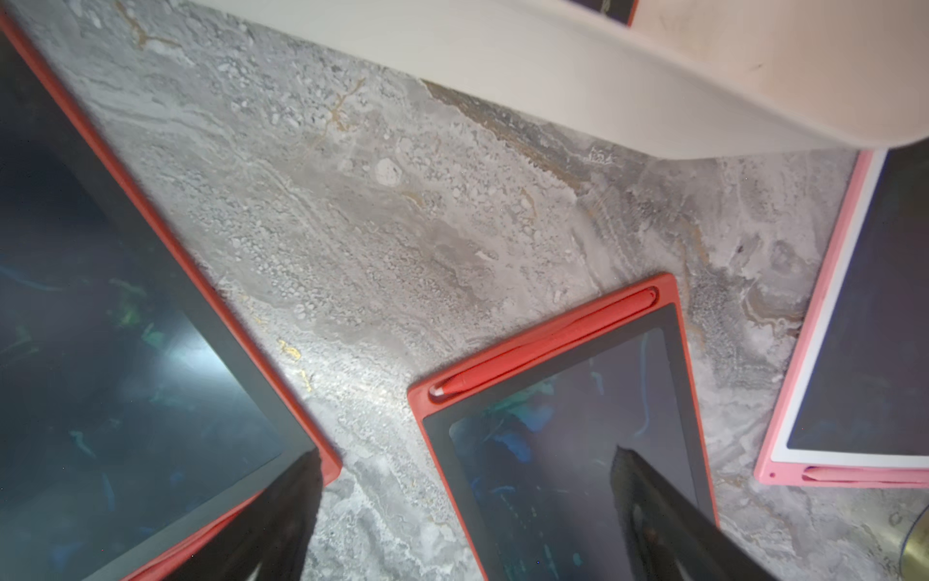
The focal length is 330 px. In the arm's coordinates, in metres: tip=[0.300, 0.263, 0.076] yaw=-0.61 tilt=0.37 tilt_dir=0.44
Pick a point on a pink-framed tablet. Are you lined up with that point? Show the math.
Pink-framed tablet: at (849, 422)
Where the gripper would land: (443, 382)
Offset right in the picture ≈ 0.261 m
Offset up in the picture ≈ -0.047 m
Picture right, in the arm's axes = (cos(yaw), sin(yaw)) = (cos(-0.61), sin(-0.61)) = (0.820, -0.573)
Picture up, in the arm's axes = (-sin(yaw), cos(yaw)) = (0.573, 0.820)
Move = offset right × picture right + offset up × picture up = 0.261 × (0.820, -0.573) + (-0.047) × (0.573, 0.820) = (0.187, -0.188) m
Target = tip + move = (0.300, 0.263) + (0.187, -0.188) = (0.487, 0.075) m
Distance to move = √(0.187² + (-0.188)²) = 0.265 m
Lined up (within 0.02 m)? 0.265 ≥ 0.02, so no
